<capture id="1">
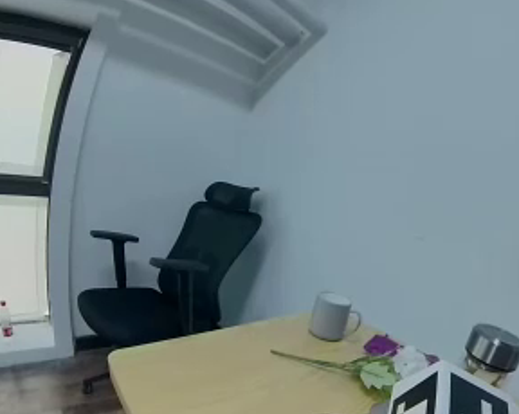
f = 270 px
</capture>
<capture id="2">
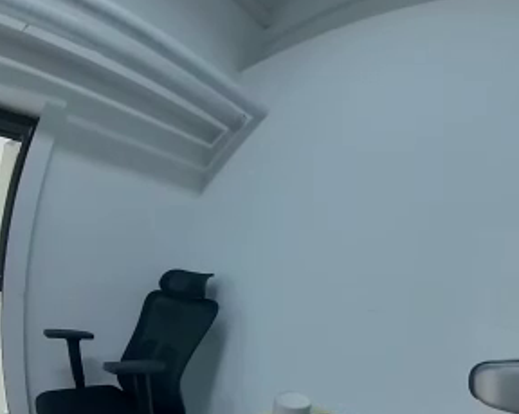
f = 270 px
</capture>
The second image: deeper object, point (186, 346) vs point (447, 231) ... Point (186, 346)
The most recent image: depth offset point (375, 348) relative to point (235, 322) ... -0.55 m
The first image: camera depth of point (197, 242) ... 1.55 m
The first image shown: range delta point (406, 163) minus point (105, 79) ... -0.40 m
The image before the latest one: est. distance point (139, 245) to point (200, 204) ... 0.43 m
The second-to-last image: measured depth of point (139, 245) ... 1.62 m
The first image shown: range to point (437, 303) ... 0.80 m
